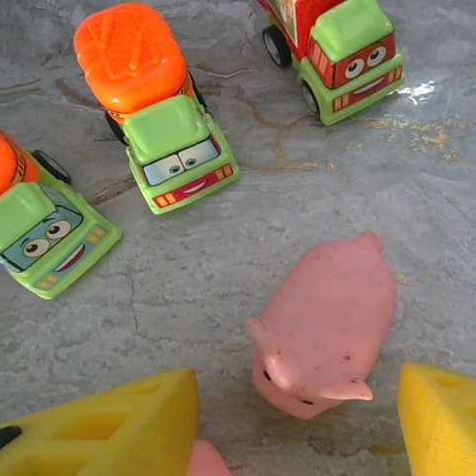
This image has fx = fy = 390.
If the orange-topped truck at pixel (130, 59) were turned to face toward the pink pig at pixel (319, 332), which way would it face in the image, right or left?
Right
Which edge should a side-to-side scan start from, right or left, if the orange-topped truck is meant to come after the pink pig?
Right
